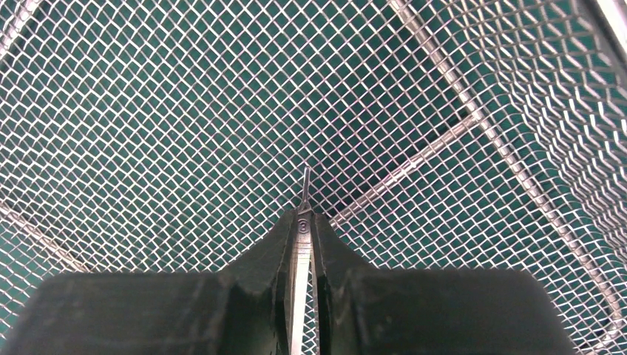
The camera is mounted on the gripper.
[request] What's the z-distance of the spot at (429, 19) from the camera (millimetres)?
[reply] 121
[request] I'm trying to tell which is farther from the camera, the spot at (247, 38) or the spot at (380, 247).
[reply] spot at (380, 247)
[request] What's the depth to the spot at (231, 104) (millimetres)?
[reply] 140
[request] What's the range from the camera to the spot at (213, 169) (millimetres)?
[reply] 151
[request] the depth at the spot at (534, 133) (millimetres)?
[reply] 128
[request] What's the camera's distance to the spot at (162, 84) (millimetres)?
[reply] 140
